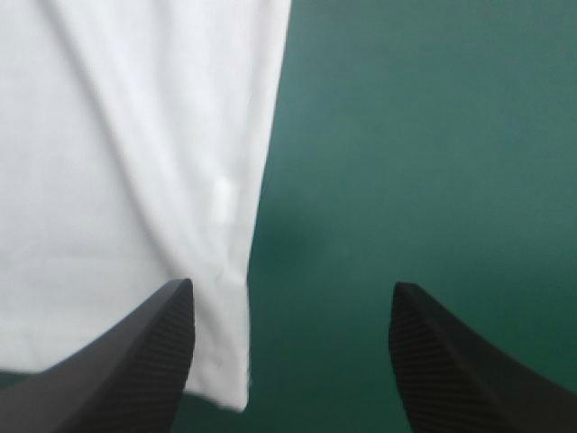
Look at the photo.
If the end effector should aim straight at the white cloth @ (137, 103), what in-plane move is needed?
Left 7.3 cm and up 3.9 cm

Still short of the white cloth @ (137, 103) after the jaws advance 20 cm straight ahead?
No

